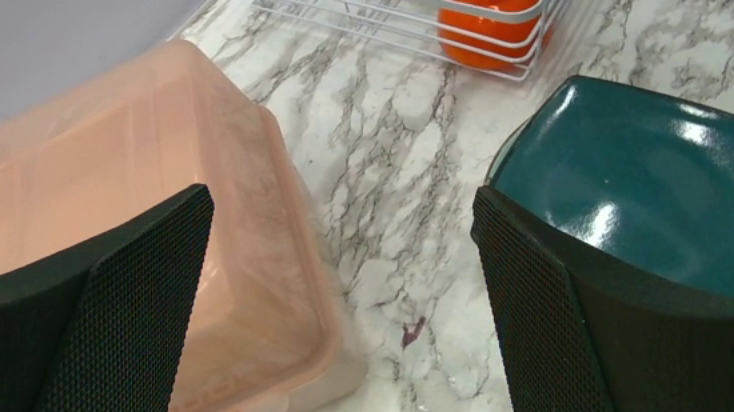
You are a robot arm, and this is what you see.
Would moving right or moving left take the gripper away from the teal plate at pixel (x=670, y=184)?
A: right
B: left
B
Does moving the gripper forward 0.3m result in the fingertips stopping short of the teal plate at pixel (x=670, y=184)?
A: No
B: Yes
A
